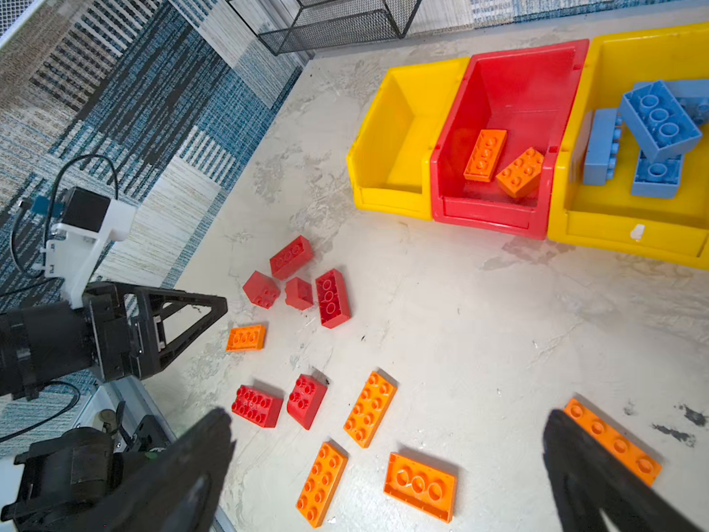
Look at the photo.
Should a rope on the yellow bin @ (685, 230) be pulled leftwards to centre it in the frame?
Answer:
Yes
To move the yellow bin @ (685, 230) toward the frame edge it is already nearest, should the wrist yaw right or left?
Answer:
Left
